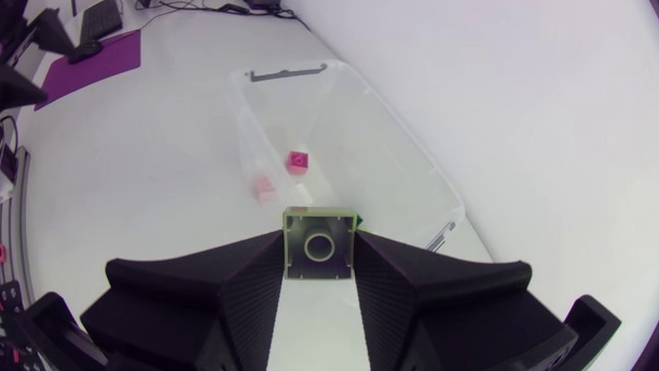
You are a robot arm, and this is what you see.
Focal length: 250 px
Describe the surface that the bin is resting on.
It is resting on a plain, smooth white tabletop.

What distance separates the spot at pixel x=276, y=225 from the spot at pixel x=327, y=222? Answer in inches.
10.9 in.

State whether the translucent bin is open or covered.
Open, with no lid

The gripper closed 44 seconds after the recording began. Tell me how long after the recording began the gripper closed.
The gripper closed 44 seconds after the recording began.

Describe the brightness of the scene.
The scene is brightly lit, with the pale areas looking almost washed out.

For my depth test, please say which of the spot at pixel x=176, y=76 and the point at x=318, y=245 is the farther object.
The spot at pixel x=176, y=76.

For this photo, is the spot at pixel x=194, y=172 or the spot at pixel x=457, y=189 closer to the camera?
The spot at pixel x=194, y=172.

